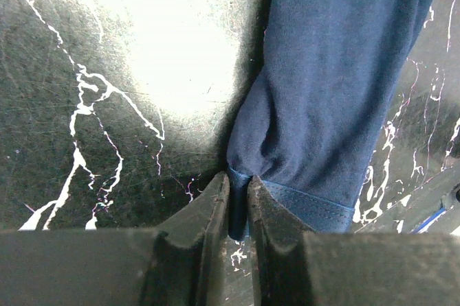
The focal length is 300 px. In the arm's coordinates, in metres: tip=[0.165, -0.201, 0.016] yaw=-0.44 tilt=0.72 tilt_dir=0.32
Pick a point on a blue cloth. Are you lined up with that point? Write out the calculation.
Blue cloth: at (345, 22)
Spot straight below the gripper: (232, 175)
Error right in the picture ≈ 0.067 m
Error up in the picture ≈ 0.072 m
Picture right, in the arm's axes = (cos(yaw), sin(yaw)) = (cos(-0.44), sin(-0.44)) = (0.905, -0.426)
Picture up, in the arm's axes = (-sin(yaw), cos(yaw)) = (0.426, 0.905)
Move = error right × picture right + error up × picture up = 0.067 × (0.905, -0.426) + 0.072 × (0.426, 0.905) = (0.091, 0.037) m
Target = tip + move = (0.165, -0.201) + (0.091, 0.037) = (0.256, -0.164) m
Length of the move = √(0.091² + 0.037²) = 0.098 m
Lined up (within 0.02 m)? 0.098 ≥ 0.02, so no
